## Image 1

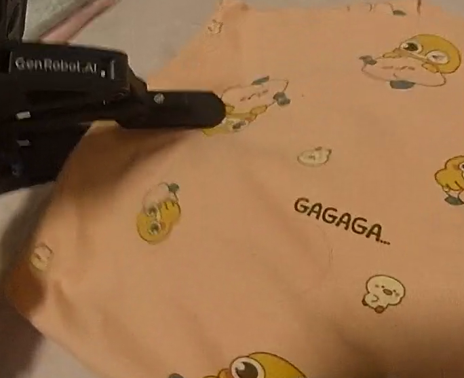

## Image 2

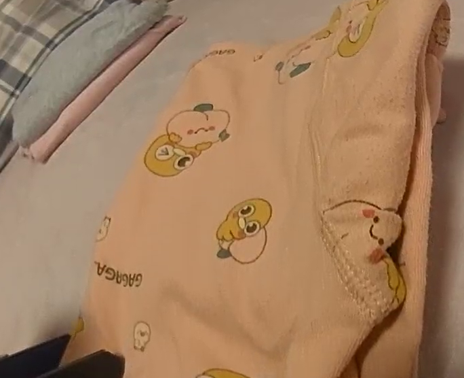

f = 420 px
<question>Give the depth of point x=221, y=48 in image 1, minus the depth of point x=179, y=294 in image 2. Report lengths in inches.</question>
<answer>4.1</answer>
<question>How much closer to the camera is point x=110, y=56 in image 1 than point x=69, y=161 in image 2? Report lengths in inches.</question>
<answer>10.8</answer>
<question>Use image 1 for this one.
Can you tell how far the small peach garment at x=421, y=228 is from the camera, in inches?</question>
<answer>5.2</answer>
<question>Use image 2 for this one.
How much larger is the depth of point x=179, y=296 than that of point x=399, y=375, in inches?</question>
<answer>2.8</answer>
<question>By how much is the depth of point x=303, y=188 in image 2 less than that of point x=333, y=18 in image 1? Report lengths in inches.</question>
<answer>4.2</answer>
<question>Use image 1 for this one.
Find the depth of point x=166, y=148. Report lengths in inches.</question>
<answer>8.2</answer>
